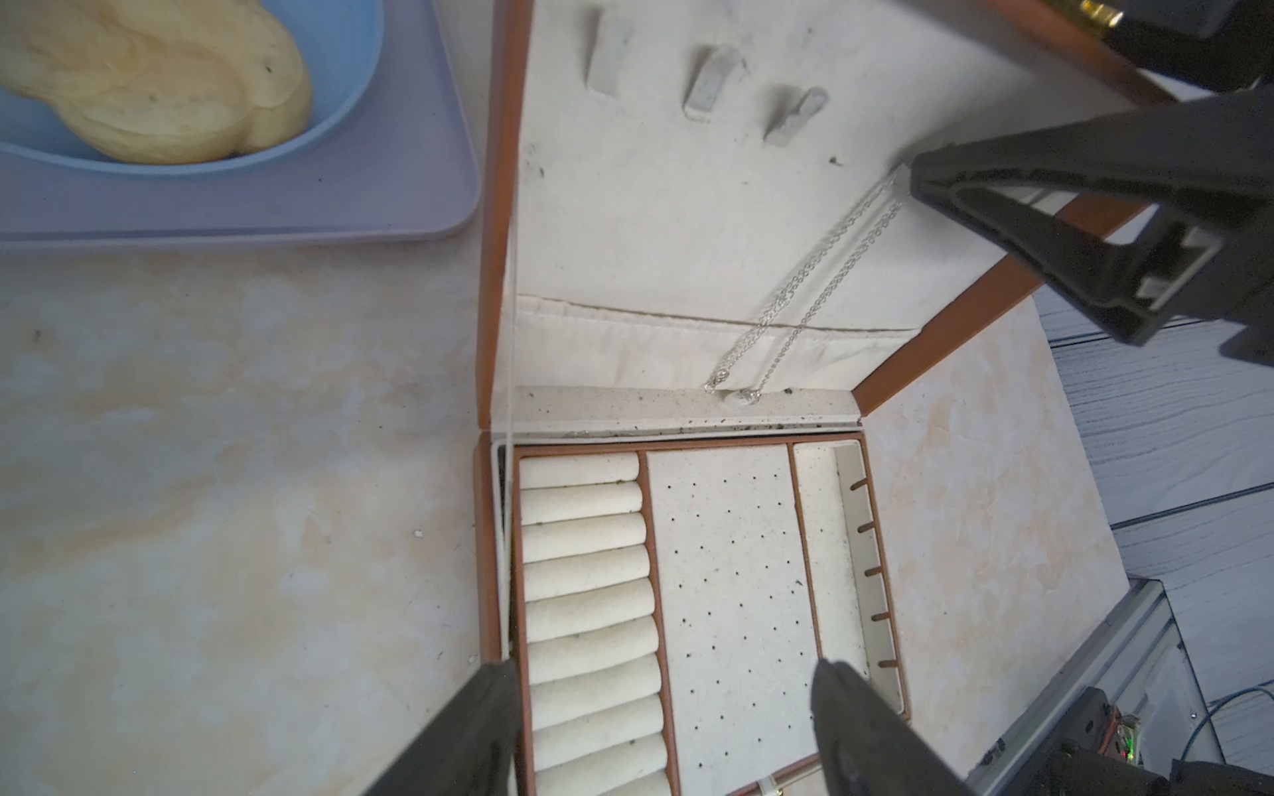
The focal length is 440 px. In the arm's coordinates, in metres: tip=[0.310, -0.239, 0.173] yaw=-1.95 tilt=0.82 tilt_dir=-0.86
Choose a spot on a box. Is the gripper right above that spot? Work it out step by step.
Box: at (495, 206)
Going straight down, the gripper lands at: (546, 607)
Error right in the picture ≈ -0.038 m
Error up in the picture ≈ 0.102 m
Picture right, in the arm's axes = (cos(yaw), sin(yaw)) = (cos(-1.95), sin(-1.95)) = (-0.370, -0.929)
Picture up, in the arm's axes = (-sin(yaw), cos(yaw)) = (0.929, -0.370)
Move = error right × picture right + error up × picture up = -0.038 × (-0.370, -0.929) + 0.102 × (0.929, -0.370) = (0.109, -0.002) m
Target = tip + move = (0.310, -0.239) + (0.109, -0.002) = (0.419, -0.241) m
Distance to move = √(0.109² + (-0.002)²) = 0.109 m
Lined up (within 0.02 m)? 0.109 ≥ 0.02, so no
